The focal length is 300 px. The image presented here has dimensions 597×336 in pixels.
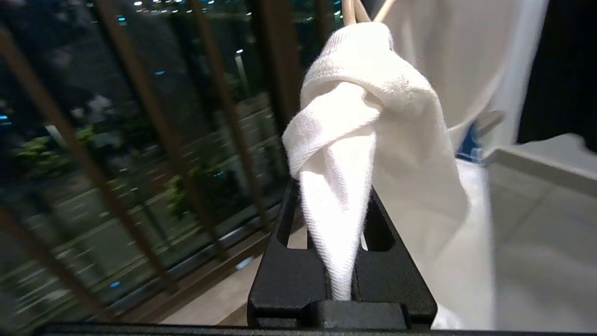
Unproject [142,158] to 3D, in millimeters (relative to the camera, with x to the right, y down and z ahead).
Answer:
(-291, -23, 566)

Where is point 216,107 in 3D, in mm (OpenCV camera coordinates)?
(-165, -130, 618)

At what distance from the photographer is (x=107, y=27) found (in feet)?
1.477

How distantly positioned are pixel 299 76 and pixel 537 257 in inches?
36.59

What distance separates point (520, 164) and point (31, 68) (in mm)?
1538

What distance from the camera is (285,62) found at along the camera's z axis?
651 millimetres

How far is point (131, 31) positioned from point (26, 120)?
202mm

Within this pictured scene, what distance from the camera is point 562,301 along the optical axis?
834mm

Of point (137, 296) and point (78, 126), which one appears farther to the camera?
point (137, 296)

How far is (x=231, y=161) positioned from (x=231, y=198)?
0.314 feet

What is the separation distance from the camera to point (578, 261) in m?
0.913

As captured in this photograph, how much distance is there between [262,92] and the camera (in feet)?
2.205

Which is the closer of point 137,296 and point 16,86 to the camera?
point 16,86

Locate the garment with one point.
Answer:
(373, 94)

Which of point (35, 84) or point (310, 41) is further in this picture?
point (310, 41)

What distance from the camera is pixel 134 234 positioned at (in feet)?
1.968

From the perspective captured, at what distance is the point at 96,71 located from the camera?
474 millimetres

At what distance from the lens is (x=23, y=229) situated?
1.593 feet
